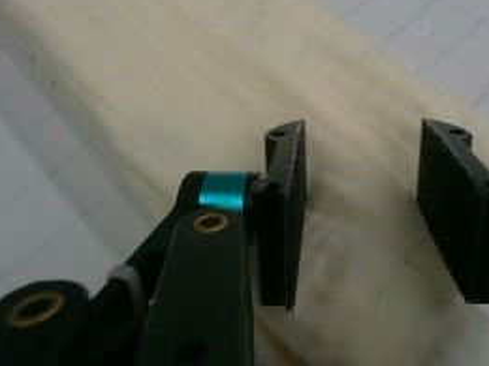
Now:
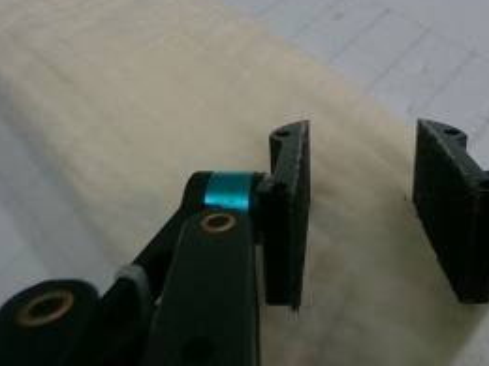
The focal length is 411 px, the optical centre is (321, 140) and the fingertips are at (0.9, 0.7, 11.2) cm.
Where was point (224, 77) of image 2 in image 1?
[245, 25]
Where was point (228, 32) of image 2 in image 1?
out of view
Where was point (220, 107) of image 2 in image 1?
[239, 53]
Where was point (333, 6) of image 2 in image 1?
out of view
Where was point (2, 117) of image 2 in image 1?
[13, 56]
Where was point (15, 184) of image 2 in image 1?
[22, 122]
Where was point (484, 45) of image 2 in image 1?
out of view
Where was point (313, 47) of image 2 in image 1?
[325, 6]
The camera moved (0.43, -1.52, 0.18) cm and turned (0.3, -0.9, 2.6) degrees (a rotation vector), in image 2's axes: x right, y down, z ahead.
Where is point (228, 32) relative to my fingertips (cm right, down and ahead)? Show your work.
In image 1: out of view, so can't triangulate
Depth by eye ≈ 16.3 cm
Right of the camera = (x - centre x) × depth / focal length = (228 - 321) × 16.3 / 411 = -3.7 cm
Down from the camera = (y - centre y) × depth / focal length = (32 - 140) × 16.3 / 411 = -4.3 cm
Offset = (right, down, depth) - fingertips = (-3.7, -4.3, 16.3) - (0.9, 0.7, 11.2) = (-4.6, -5.0, 5.1) cm
Is that point where the fingertips would close? no
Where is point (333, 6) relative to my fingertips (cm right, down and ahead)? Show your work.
In image 1: out of view, so can't triangulate
Depth by eye ≈ 17.0 cm
Right of the camera = (x - centre x) × depth / focal length = (333 - 321) × 17.0 / 411 = 0.5 cm
Down from the camera = (y - centre y) × depth / focal length = (6 - 140) × 17.0 / 411 = -5.5 cm
Offset = (right, down, depth) - fingertips = (0.5, -5.5, 17.0) - (0.9, 0.7, 11.2) = (-0.4, -6.2, 5.8) cm
Is that point where the fingertips would close? no
